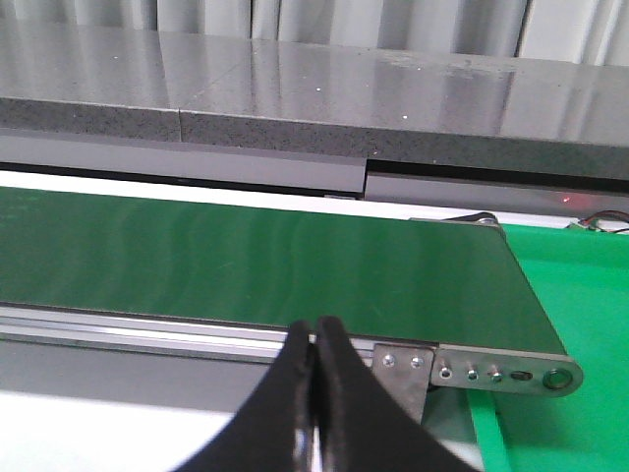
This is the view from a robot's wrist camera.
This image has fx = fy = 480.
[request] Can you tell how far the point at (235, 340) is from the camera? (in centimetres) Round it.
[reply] It's about 28 cm away.
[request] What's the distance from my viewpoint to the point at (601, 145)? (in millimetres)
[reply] 538 mm from the camera.
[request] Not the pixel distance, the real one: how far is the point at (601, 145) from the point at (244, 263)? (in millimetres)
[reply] About 435 mm, straight-line.
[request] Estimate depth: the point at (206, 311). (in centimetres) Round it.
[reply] Somewhere near 29 cm.
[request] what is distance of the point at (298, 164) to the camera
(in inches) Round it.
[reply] 23 in, roughly.
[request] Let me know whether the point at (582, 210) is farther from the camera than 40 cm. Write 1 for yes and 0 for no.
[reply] 1
